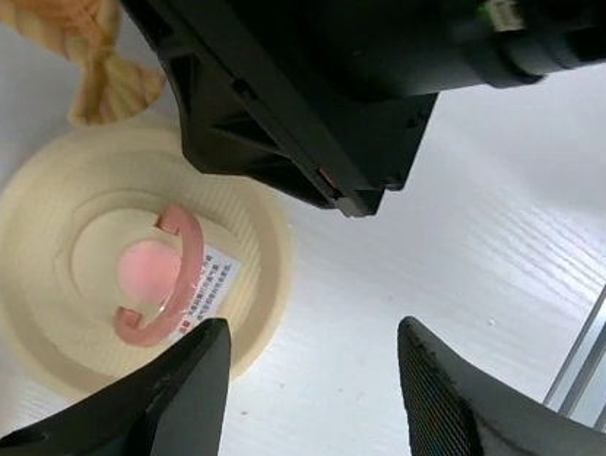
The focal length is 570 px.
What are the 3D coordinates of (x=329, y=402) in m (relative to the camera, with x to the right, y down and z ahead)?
(0.013, 0.084, 0.269)

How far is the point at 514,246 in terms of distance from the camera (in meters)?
0.292

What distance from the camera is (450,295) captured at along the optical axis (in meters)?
0.283

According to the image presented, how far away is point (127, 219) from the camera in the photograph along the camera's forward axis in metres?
0.215

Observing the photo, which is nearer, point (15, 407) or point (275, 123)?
point (275, 123)

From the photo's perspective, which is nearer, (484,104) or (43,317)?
(43,317)

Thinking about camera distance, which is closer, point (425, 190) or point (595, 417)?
point (425, 190)

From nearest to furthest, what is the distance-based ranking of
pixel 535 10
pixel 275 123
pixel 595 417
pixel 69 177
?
pixel 535 10
pixel 275 123
pixel 69 177
pixel 595 417

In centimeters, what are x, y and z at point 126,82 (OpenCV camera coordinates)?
(-5.3, -4.4, 17.4)

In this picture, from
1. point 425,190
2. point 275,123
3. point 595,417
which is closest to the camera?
point 275,123

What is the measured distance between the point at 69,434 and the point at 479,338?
252 mm

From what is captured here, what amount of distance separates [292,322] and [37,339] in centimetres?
10.6

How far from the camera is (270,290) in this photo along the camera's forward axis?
0.783 ft

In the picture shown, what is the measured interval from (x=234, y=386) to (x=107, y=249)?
0.282 feet

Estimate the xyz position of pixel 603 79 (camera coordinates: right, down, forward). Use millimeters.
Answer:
(155, -76, 296)

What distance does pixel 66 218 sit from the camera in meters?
0.207

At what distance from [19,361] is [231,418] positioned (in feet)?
0.308

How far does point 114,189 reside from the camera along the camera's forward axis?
0.212 meters

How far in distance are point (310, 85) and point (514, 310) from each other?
220 mm

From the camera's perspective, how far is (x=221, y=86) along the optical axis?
0.541 feet

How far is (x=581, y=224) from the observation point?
304mm

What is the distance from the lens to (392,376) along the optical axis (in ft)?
0.912

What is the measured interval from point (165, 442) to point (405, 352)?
0.211ft
